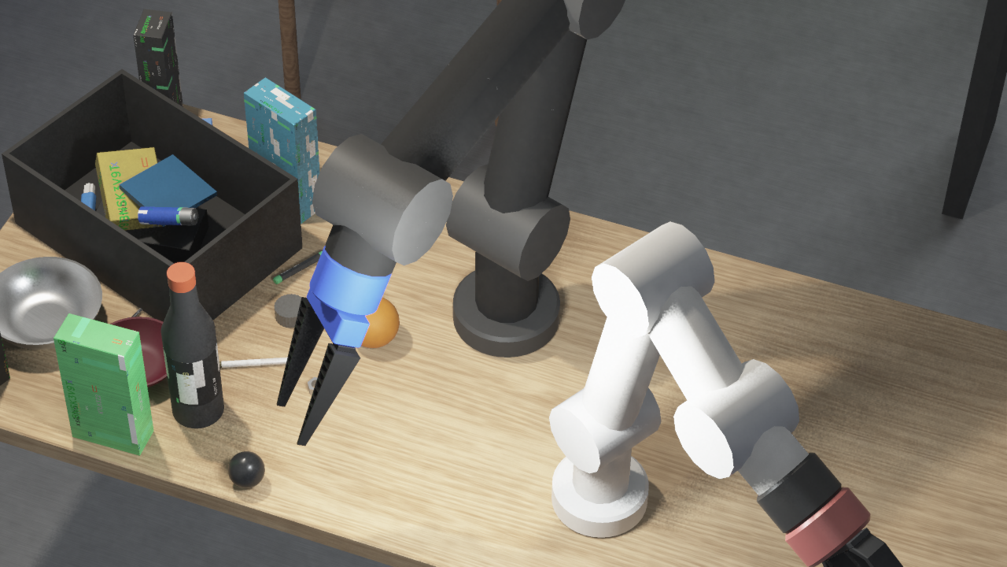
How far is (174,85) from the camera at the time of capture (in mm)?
2960

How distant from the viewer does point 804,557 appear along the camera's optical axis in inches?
87.63

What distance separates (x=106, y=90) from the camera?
2.908 m

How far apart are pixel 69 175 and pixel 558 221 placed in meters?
0.666

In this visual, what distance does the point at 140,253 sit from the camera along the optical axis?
8.938 feet

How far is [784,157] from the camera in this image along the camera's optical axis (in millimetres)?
4107

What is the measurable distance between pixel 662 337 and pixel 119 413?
2.250ft

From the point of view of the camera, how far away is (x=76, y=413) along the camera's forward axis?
2638mm

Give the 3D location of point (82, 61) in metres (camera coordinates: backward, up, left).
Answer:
(-4.252, 0.404, 0.765)

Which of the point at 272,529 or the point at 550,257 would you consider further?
the point at 272,529

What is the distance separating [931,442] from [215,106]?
1863 mm

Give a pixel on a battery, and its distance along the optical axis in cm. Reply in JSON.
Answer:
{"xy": [167, 216], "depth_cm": 276.5}

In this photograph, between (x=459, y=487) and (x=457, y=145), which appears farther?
(x=459, y=487)

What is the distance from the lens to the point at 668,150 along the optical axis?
4114 millimetres

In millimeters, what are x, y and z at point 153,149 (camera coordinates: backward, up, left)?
(-2863, 164, 428)

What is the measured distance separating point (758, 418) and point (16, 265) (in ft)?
3.349

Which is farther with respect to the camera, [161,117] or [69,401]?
[161,117]

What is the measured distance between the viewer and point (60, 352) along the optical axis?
256.3 cm
